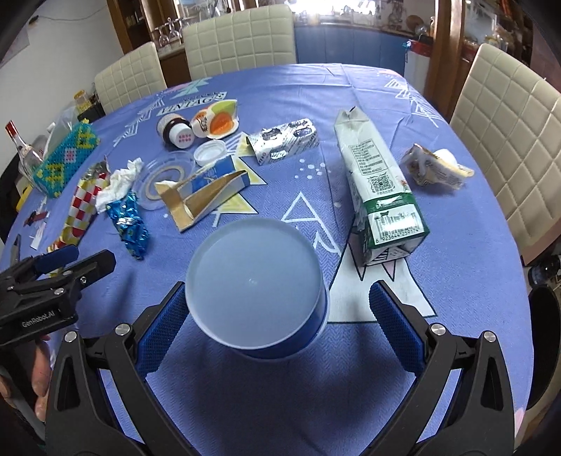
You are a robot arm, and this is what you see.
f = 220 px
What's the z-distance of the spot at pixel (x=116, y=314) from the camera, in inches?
5.6 inches.
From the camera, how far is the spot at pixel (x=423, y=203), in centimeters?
17.1 centimeters or so.
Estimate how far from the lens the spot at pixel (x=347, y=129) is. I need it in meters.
I'd estimate 0.148 meters.
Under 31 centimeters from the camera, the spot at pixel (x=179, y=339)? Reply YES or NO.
YES
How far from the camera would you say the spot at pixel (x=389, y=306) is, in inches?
Roughly 3.5 inches.
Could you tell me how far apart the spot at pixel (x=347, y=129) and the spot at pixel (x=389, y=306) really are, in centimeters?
Around 12.7 centimeters, point to point.
